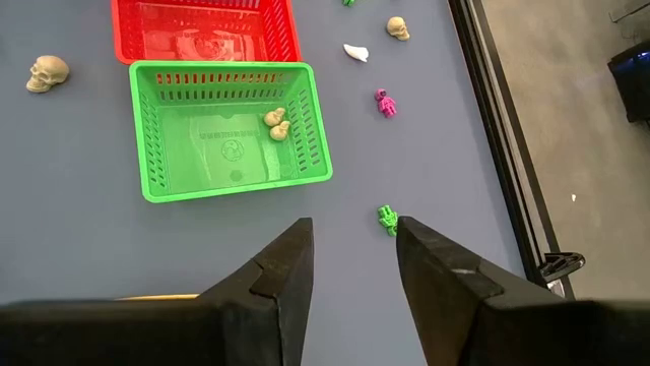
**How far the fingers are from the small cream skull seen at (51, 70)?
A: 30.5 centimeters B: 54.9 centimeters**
A

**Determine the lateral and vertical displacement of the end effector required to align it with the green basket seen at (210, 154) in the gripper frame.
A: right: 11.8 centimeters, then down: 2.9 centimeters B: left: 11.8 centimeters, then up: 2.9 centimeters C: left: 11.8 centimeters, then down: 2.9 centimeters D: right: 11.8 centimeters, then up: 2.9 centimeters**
C

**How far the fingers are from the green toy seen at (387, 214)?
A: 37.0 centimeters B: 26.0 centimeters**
B

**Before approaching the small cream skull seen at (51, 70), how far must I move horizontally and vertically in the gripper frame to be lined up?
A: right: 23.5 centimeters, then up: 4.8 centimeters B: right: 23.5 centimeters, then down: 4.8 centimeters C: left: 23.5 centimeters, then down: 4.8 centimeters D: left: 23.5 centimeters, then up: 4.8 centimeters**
D

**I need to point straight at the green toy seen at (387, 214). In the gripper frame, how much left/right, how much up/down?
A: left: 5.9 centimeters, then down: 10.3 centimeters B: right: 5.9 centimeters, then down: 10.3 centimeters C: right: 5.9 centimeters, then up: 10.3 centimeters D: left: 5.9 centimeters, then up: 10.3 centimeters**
B

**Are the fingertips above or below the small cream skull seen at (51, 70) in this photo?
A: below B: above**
A

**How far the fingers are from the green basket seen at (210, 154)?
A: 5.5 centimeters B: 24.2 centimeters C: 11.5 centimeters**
B

